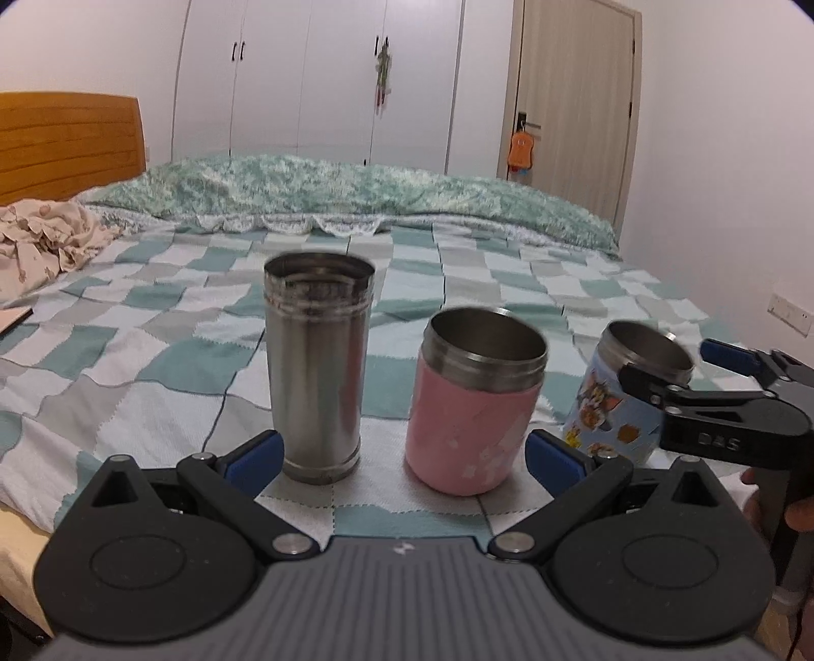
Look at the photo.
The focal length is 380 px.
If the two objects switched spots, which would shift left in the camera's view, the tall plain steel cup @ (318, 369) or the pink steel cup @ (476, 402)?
the pink steel cup
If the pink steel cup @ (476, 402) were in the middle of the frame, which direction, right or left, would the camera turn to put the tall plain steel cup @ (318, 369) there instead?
left
